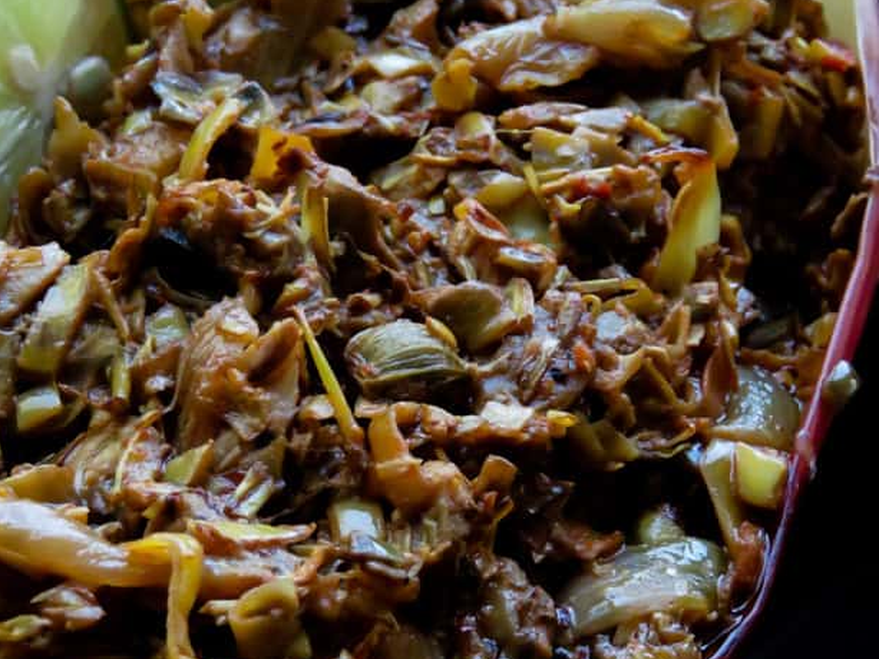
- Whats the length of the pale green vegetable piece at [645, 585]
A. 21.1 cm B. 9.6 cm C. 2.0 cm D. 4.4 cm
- C. 2.0 cm
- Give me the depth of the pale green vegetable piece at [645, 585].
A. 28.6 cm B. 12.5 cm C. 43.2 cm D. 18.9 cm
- A. 28.6 cm
